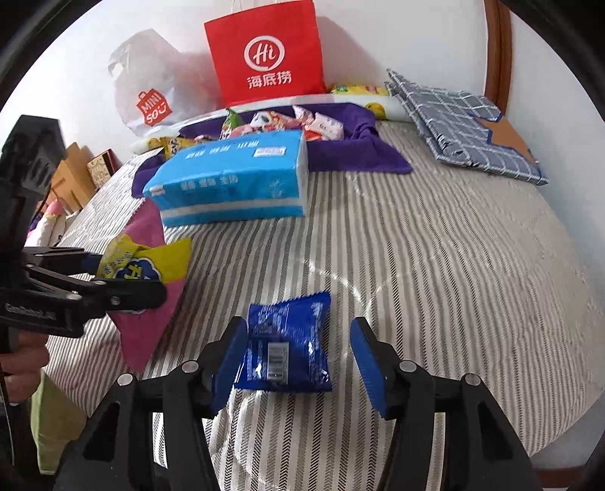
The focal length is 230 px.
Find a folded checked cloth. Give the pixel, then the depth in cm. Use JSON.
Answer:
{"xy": [465, 125], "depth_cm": 28.3}

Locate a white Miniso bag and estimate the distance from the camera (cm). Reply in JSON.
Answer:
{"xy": [151, 106], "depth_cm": 38.0}

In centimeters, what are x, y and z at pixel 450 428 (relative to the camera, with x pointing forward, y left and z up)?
(4.8, -4.8, -5.3)

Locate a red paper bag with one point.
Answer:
(265, 53)

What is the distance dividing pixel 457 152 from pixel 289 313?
29.6cm

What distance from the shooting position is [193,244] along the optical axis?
20.4 centimetres

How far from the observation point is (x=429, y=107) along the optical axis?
0.269 meters

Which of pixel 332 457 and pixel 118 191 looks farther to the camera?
pixel 118 191

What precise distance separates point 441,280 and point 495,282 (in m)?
0.056

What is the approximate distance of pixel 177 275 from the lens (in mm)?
146

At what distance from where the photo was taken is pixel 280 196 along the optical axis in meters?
0.188

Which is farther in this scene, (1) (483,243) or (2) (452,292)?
(1) (483,243)

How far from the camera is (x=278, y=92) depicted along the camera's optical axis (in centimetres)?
39.5

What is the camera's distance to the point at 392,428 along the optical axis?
0.325 ft

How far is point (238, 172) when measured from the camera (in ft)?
0.564

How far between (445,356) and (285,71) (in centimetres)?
52.0

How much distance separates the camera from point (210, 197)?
193mm

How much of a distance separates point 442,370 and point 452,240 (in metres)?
0.116

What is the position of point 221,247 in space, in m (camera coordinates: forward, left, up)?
(0.196, 0.068, 0.013)

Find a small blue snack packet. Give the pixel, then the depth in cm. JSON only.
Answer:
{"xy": [287, 344], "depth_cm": 12.4}

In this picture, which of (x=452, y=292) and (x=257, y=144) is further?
(x=257, y=144)
